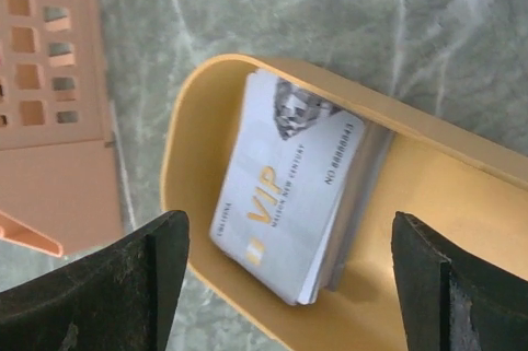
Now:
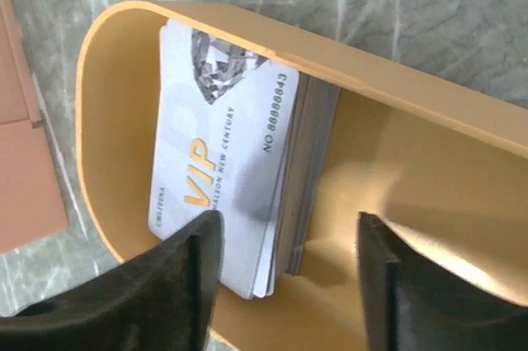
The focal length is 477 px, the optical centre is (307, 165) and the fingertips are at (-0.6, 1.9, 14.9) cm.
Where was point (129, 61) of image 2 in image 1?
[218, 100]
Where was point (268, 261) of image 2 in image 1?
[315, 273]
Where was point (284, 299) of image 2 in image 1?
[321, 309]
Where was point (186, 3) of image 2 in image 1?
[273, 58]
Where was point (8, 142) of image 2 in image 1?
[84, 158]
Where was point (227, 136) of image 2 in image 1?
[295, 167]
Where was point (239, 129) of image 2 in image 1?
[306, 163]
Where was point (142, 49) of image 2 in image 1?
[230, 91]
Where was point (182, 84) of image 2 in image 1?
[261, 122]
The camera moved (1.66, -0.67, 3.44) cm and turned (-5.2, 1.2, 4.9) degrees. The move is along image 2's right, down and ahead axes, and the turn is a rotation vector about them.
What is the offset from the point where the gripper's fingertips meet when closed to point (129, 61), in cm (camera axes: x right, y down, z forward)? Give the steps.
Same point in image 1: (218, 100)
Lens distortion: small
Corrected for the turn = (218, 100) rotated by (5.2, -1.2, -4.9) degrees = (199, 63)
Disparity in x = 199 - 129 = 70 px
Pixels from centre = 199 - 307 = -108 px
Depth = (focal length * move right - pixels from centre * move ahead) / disparity = (477 * 1.66 - (-108) * 3.44) / 70 = (791.82 - (-371.52)) / 70 = 1163.34 / 70 = 16.6 cm
Right of the camera = (x - centre x) * depth / focal length = (129 - 307) * 16.6 / 477 = -6.2 cm
Down from the camera = (y - centre y) * depth / focal length = (61 - 165) * 16.6 / 477 = -3.6 cm
Offset = (right, down, depth) - fingertips = (-6.2, -3.6, 16.6) - (-0.6, 1.9, 14.9) = (-5.6, -5.5, 1.7) cm
Is that point where the fingertips would close? no
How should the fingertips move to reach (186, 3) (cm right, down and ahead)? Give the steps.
Same point in image 1: (273, 58)
Lens distortion: small
Corrected for the turn = (273, 58) rotated by (5.2, -1.2, -4.9) degrees = (251, 15)
Disparity in x = 251 - 186 = 65 px
Pixels from centre = 251 - 307 = -56 px
Depth = (focal length * move right - pixels from centre * move ahead) / disparity = (477 * 1.66 - (-56) * 3.44) / 65 = (791.82 - (-192.64)) / 65 = 984.46 / 65 = 15.1 cm
Right of the camera = (x - centre x) * depth / focal length = (186 - 307) * 15.1 / 477 = -3.8 cm
Down from the camera = (y - centre y) * depth / focal length = (3 - 165) * 15.1 / 477 = -5.1 cm
Offset = (right, down, depth) - fingertips = (-3.8, -5.1, 15.1) - (-0.6, 1.9, 14.9) = (-3.2, -7.0, 0.2) cm
Is that point where the fingertips would close? no
